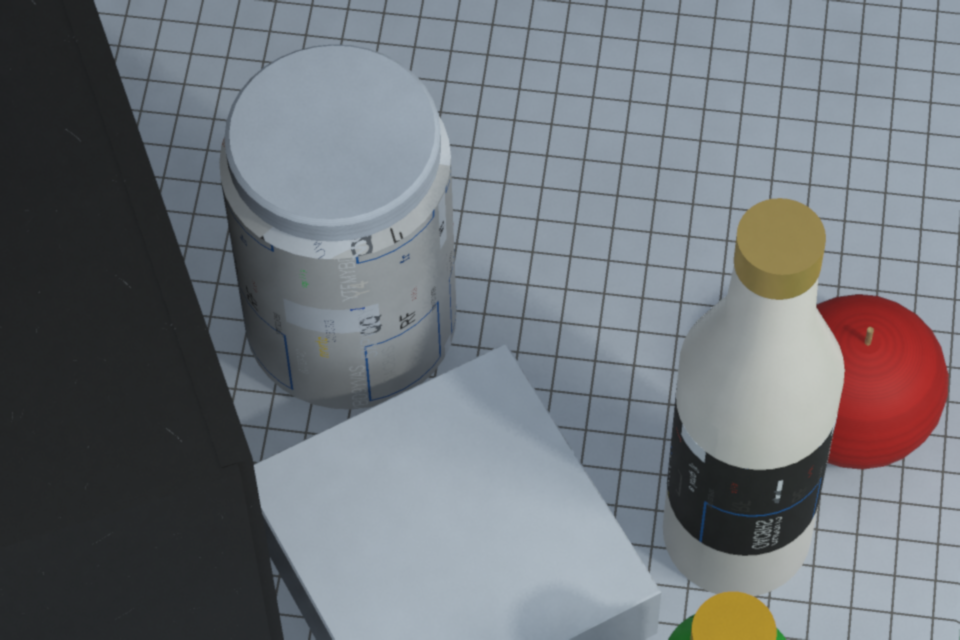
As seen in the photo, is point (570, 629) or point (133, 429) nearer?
point (133, 429)

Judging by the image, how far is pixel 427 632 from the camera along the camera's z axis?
1.138 meters

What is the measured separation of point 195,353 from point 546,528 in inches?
10.74

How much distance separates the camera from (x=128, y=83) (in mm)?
1312

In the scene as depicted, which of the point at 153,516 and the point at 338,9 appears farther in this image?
the point at 338,9

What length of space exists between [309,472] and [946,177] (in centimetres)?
31.4

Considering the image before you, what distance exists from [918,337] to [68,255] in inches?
15.20

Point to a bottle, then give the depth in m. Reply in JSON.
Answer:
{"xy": [755, 412], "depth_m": 1.059}

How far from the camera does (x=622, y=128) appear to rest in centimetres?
129.7

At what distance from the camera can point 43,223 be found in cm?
94.5

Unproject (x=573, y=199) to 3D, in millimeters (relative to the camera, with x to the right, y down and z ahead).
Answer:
(40, -52, 1280)

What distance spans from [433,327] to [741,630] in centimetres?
21.2

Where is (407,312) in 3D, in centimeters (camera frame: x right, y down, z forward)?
(-2.8, -0.3, 117.2)

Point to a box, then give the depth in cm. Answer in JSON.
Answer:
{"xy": [452, 521], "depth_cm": 116.1}

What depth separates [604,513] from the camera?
1162 millimetres

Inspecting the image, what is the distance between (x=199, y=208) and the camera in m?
1.280

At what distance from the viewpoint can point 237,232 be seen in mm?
1142

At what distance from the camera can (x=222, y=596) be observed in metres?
0.971
